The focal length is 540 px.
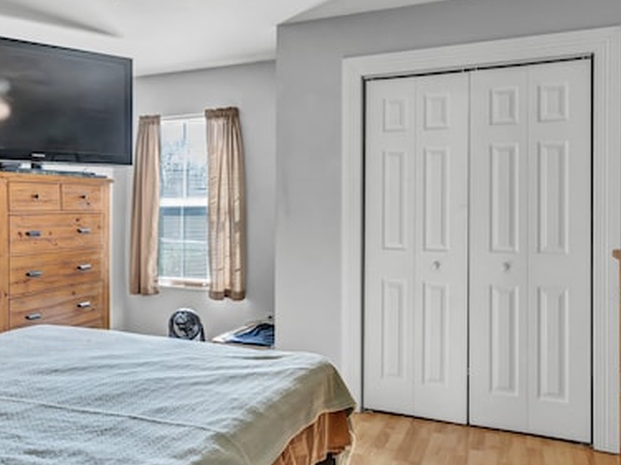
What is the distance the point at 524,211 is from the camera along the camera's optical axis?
3.05 meters

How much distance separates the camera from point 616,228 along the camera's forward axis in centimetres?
285

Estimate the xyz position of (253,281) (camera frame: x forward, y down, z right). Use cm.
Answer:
(451, 41, -49)

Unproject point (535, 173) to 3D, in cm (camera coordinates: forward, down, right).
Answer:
(301, -32, 122)

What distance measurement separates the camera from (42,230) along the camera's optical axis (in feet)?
11.4

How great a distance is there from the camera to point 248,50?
4.17 meters

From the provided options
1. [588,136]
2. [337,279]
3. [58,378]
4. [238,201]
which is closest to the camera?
[58,378]

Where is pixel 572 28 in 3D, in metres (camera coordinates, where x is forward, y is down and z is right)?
(2.92, -1.08, 1.38)

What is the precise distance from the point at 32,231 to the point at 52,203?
25 centimetres

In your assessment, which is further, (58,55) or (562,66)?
(58,55)

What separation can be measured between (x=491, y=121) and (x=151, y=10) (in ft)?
7.10

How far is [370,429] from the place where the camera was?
3.12 metres

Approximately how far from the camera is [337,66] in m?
3.41

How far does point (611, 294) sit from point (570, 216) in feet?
1.46

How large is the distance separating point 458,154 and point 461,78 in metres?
0.44

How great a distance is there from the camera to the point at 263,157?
4463 millimetres

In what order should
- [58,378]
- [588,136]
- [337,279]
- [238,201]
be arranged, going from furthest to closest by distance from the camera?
[238,201]
[337,279]
[588,136]
[58,378]

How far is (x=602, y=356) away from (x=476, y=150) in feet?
4.17

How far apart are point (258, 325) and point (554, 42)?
8.89 ft

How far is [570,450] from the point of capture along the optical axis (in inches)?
113

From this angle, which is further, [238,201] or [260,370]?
[238,201]

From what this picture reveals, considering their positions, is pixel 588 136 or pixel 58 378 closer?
pixel 58 378

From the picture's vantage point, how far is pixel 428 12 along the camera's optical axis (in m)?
3.20
